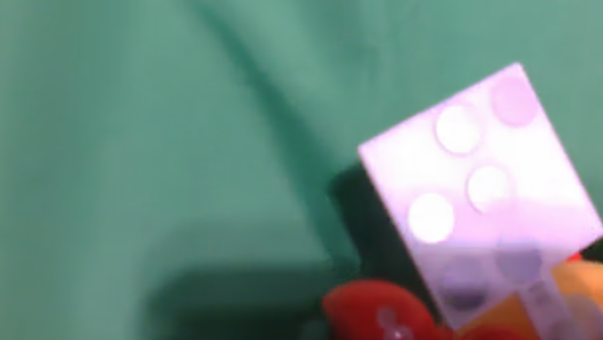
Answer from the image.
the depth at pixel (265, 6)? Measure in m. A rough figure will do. 0.24m
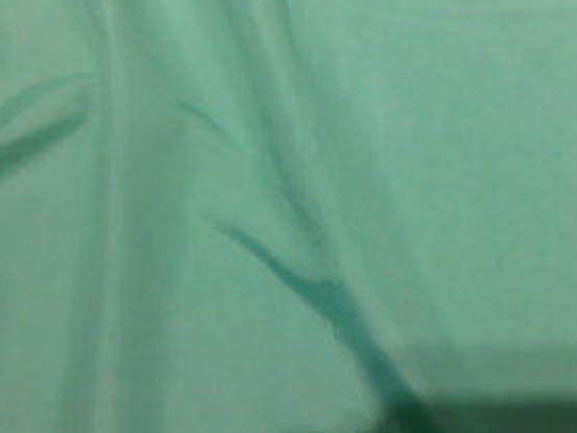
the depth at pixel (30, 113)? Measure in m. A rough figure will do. 0.44m
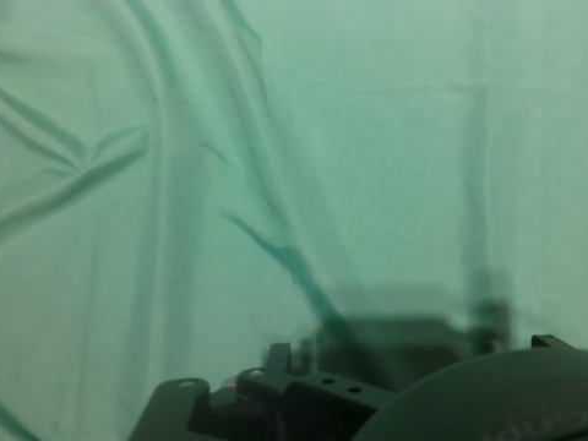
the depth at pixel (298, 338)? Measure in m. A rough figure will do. 0.43m
